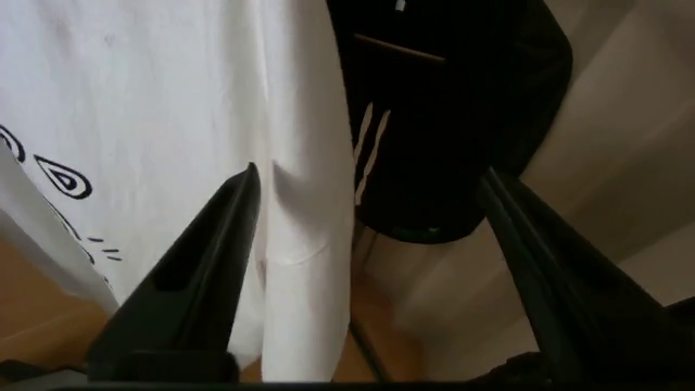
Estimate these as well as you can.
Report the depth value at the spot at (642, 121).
approx. 412 mm
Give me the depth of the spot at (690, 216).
approx. 403 mm
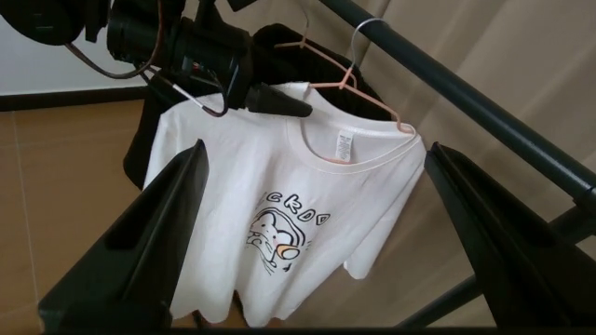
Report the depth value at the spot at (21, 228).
approx. 1081 mm
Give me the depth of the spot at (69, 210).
approx. 1188 mm
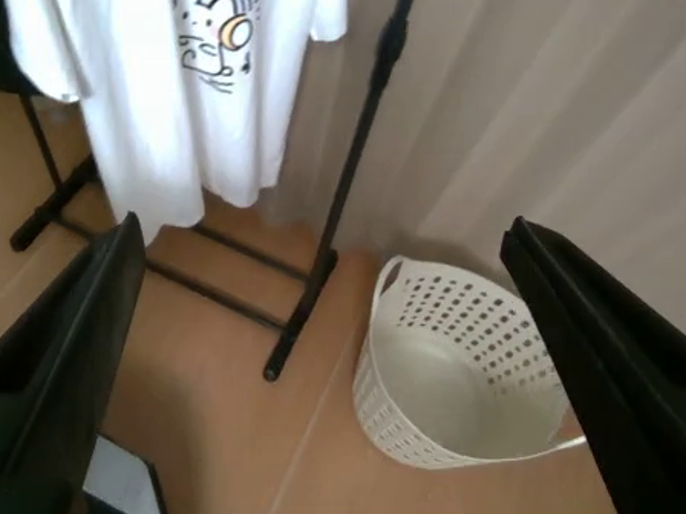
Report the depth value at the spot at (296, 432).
approx. 1063 mm
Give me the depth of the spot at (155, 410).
approx. 1017 mm
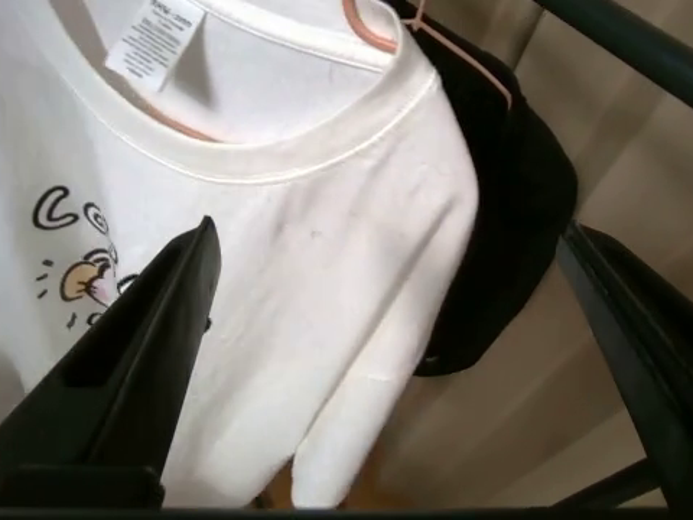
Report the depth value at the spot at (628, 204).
approx. 510 mm
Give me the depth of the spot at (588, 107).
approx. 514 mm
